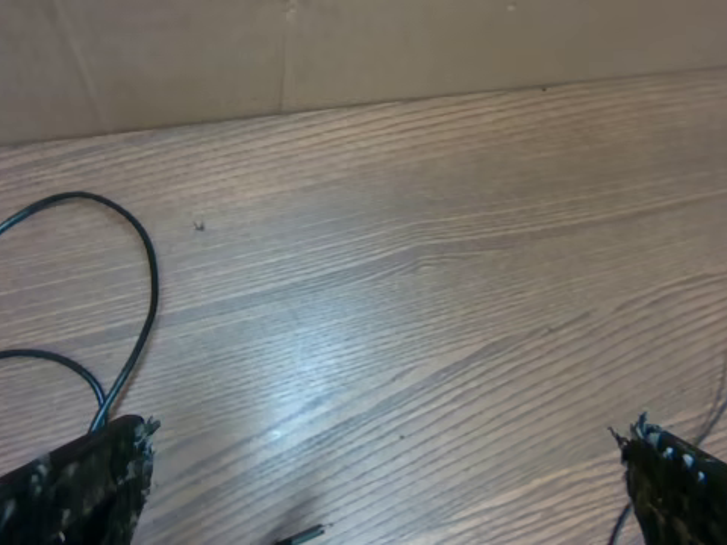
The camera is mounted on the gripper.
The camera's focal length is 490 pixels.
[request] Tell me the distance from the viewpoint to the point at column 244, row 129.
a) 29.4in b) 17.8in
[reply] b)
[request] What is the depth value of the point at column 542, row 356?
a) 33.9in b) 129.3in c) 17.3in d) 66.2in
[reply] c)
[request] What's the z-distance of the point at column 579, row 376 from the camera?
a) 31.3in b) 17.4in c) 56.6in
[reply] b)
